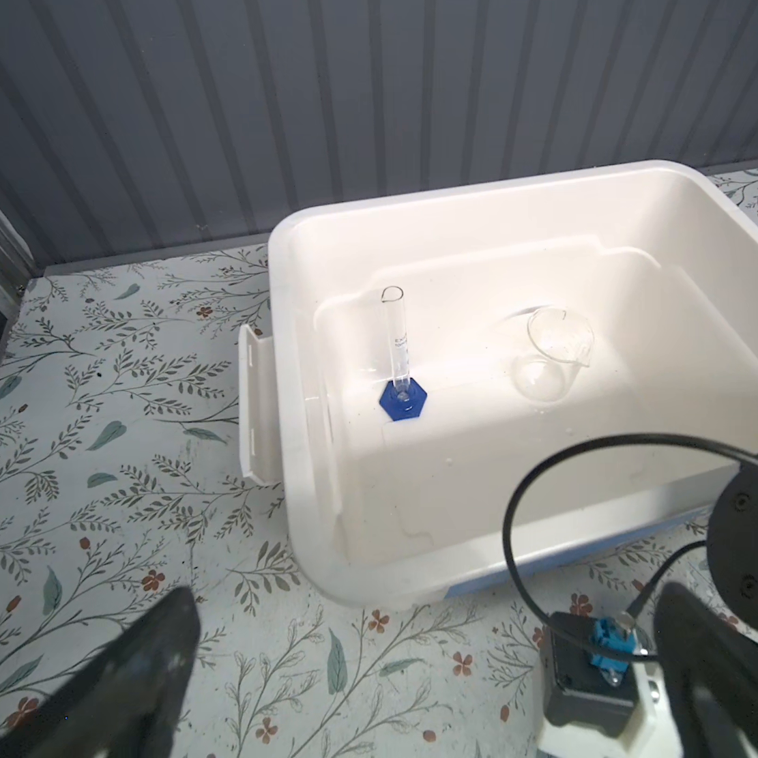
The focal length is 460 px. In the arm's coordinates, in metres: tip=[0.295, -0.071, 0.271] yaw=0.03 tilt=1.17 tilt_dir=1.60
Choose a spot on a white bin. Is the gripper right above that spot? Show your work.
White bin: pixel (477, 190)
Going straight down, the gripper lands at: (419, 718)
Offset right in the picture: about 0.041 m
Offset up in the picture: about 0.275 m
Picture right, in the arm's axes = (cos(yaw), sin(yaw)) = (cos(0.03), sin(0.03)) = (1.000, 0.030)
Picture up, in the arm's axes = (-sin(yaw), cos(yaw)) = (-0.030, 1.000)
Move = offset right * picture right + offset up * picture up = 0.041 * (1.000, 0.030) + 0.275 * (-0.030, 1.000) = (0.033, 0.276) m
Target = tip + move = (0.295, -0.071) + (0.033, 0.276) = (0.328, 0.205) m
Distance to move = sqrt(0.033^2 + 0.276^2) = 0.278 m
Lined up (within 0.02 m)? 0.278 >= 0.02, so no
